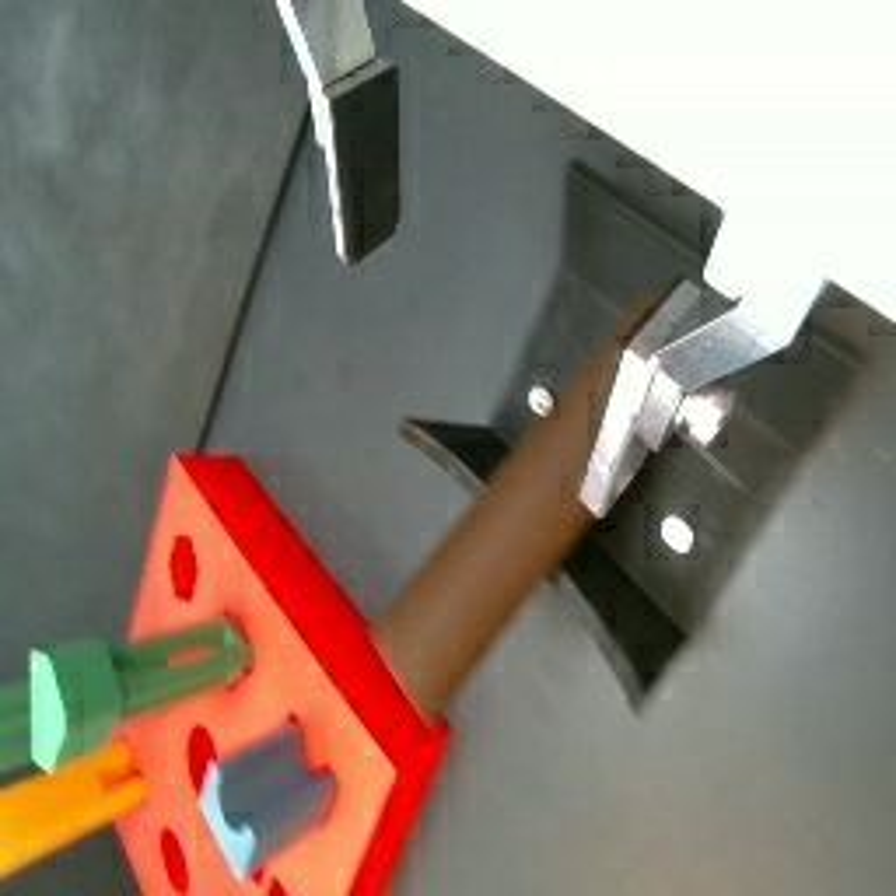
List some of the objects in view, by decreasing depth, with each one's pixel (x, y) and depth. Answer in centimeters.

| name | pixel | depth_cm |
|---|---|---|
| orange plastic peg | [43, 813] | 35.5 |
| red block with holes | [222, 544] | 34.3 |
| green plastic peg | [82, 691] | 25.4 |
| black metal bracket | [645, 600] | 22.9 |
| brown wooden cylinder | [530, 516] | 19.2 |

